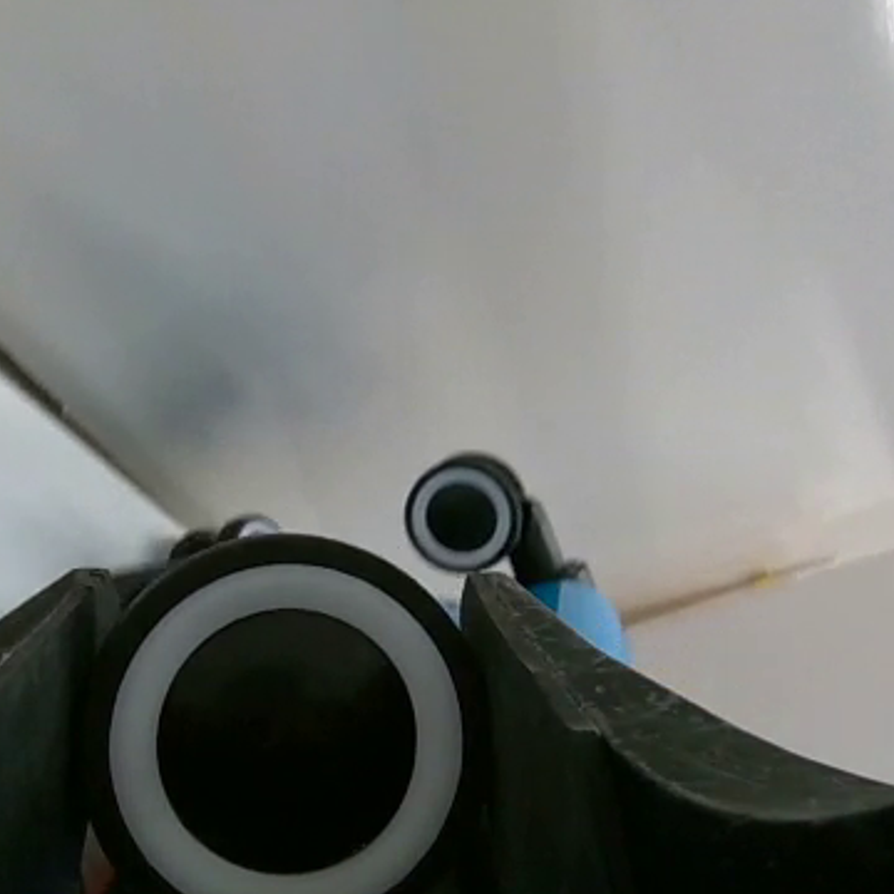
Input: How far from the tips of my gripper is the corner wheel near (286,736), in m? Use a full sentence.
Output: The Euclidean distance from the gripper fingertips to the corner wheel near (286,736) is 0.033 m.
